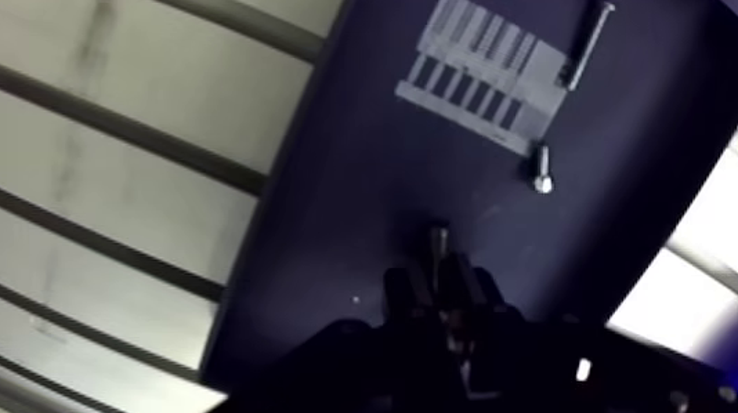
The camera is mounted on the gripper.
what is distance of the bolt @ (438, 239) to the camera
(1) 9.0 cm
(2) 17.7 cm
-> (2)
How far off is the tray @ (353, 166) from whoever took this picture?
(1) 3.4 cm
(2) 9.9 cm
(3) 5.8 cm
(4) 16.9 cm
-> (4)
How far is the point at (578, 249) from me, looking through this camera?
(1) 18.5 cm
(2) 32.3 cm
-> (1)
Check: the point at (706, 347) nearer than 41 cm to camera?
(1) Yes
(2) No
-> (1)
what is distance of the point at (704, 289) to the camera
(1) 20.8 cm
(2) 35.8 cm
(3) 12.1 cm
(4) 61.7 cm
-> (1)
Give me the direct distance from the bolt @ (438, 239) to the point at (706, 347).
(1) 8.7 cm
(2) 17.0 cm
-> (2)
